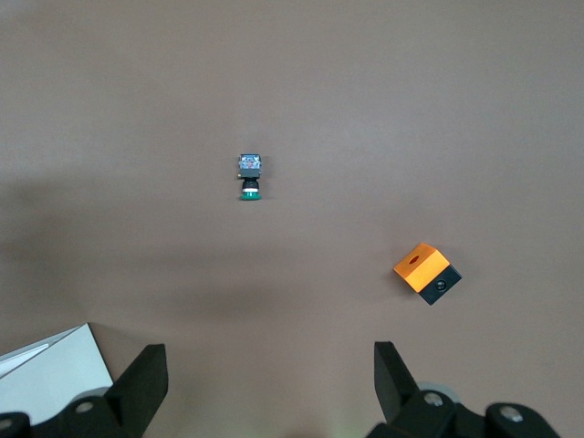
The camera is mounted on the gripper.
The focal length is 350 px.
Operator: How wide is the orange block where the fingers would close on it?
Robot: 0.070 meters
